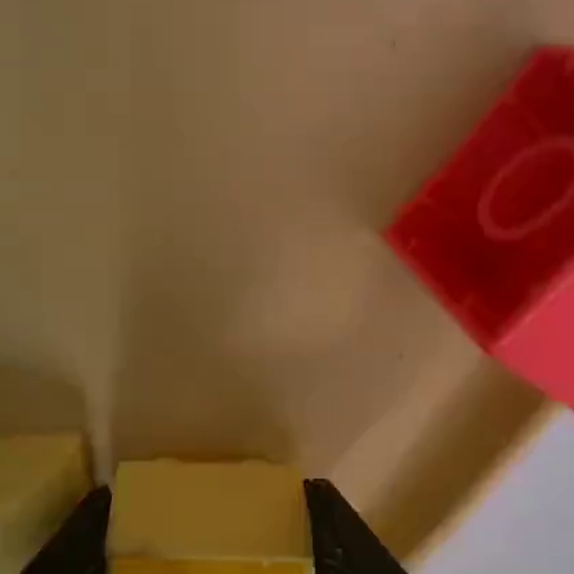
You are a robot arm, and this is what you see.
1. The gripper tips — how far from the yellow block at x=209, y=522?
1.8 cm
